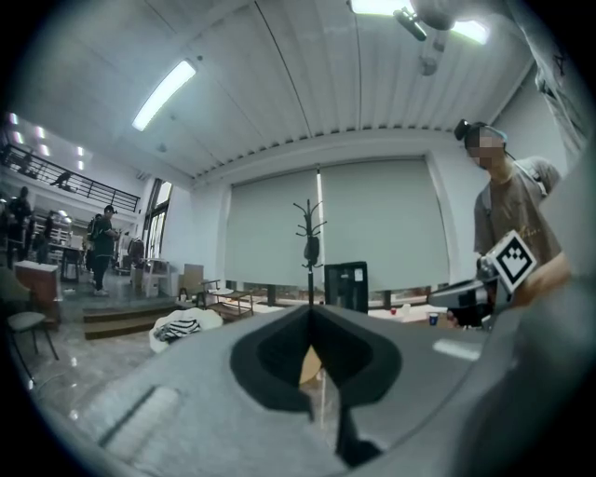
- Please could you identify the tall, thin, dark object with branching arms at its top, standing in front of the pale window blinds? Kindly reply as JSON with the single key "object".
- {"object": "coat stand"}
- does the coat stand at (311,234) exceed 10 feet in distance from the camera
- No.
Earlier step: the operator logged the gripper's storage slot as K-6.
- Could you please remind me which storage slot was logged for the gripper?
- The gripper's storage slot was logged as K-6.
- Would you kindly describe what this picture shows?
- A fisheye view from a gripper shows its dark jaws in a bright indoor room, with a person on the right holding a device that bears a black-and-white square marker, and other people in the background on the left.
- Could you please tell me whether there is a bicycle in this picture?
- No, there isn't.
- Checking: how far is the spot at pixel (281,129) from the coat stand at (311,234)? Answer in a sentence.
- My estimate is 5.2 feet.
